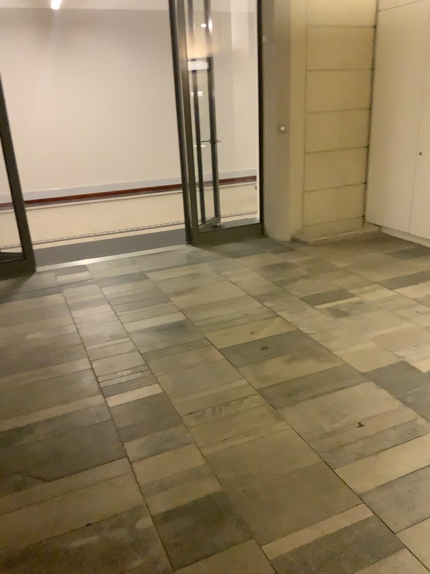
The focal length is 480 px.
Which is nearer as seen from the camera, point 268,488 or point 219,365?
point 268,488

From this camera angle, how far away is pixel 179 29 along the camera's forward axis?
4.58 m

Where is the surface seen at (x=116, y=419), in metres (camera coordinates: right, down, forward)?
(-0.49, 0.69, 2.37)

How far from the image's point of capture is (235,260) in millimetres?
4699

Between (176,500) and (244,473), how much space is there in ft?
0.99

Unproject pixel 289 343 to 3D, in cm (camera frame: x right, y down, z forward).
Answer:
(48, 40, 305)

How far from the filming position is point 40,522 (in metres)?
1.80

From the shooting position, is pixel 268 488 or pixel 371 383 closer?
pixel 268 488

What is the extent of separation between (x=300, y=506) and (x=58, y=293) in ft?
9.41

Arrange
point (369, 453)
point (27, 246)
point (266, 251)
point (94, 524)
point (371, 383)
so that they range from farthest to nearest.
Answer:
point (266, 251)
point (27, 246)
point (371, 383)
point (369, 453)
point (94, 524)

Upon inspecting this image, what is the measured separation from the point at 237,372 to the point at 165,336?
2.19 ft

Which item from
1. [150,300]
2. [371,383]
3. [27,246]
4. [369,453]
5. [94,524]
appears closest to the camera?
[94,524]

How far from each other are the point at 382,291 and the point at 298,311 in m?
0.76

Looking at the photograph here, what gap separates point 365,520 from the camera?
5.71 ft

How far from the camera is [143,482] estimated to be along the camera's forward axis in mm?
1958

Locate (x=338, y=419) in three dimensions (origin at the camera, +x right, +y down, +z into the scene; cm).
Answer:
(60, 67, 229)

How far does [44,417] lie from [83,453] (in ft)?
1.25

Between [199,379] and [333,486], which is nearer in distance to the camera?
[333,486]

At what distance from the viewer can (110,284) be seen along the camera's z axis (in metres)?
4.18

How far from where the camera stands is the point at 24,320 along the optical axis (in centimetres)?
355

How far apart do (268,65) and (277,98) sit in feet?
1.26

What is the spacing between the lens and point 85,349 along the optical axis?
10.1 feet

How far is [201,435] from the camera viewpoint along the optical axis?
7.32 ft
